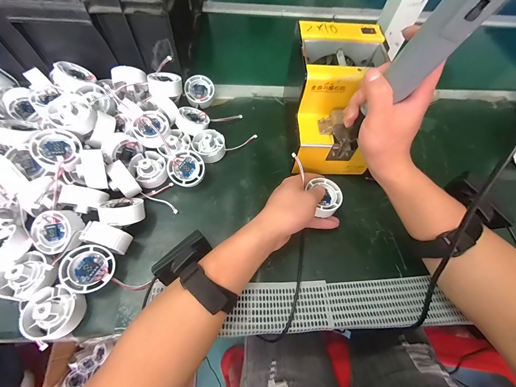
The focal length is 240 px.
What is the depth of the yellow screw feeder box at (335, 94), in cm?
37.1
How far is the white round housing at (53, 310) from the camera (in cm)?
27.2
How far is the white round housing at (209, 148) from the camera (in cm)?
40.1
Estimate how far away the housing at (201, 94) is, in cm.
45.4
